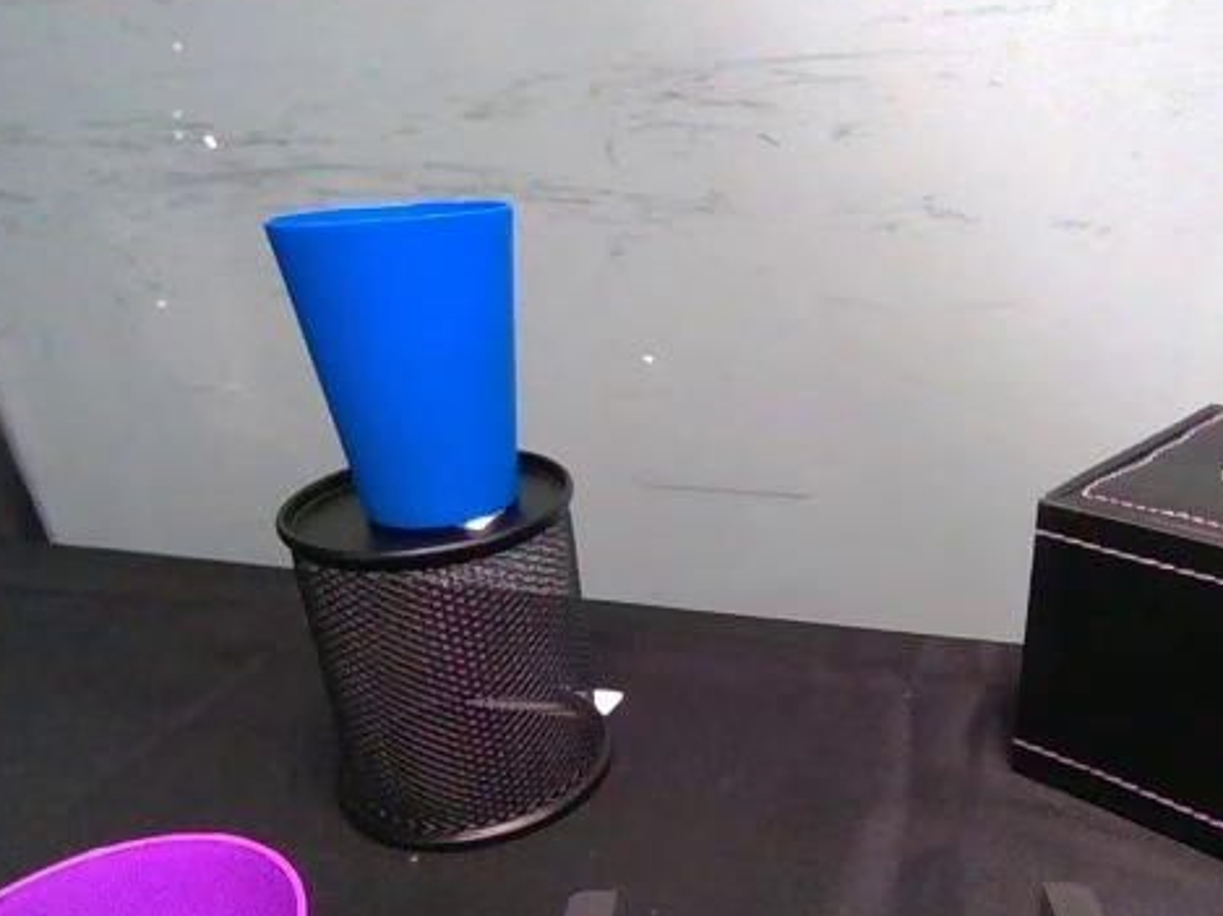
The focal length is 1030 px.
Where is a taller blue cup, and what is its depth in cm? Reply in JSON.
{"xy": [400, 288], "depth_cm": 25.1}
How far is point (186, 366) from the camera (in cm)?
82.3
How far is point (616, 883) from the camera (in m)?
0.293
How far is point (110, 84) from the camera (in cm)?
72.9
